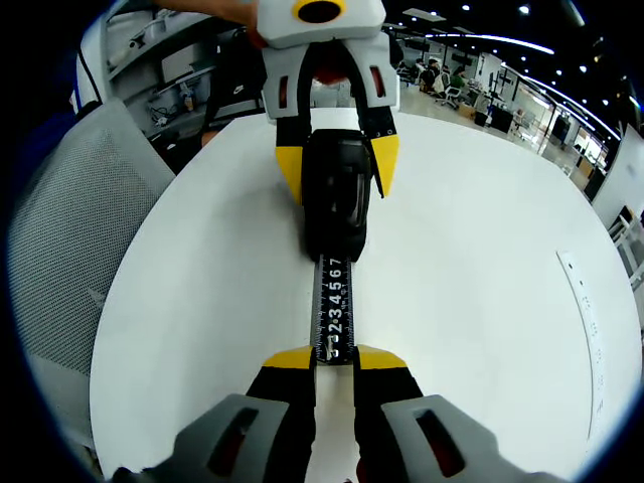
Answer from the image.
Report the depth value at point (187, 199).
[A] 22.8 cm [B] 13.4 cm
A
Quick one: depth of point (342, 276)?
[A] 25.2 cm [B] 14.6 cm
B
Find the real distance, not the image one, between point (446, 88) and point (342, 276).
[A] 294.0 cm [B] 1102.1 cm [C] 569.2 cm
C
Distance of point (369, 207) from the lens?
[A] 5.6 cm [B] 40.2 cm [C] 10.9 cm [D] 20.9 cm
D
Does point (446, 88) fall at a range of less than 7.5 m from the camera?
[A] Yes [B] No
A
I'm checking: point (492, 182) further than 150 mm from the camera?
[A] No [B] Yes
B
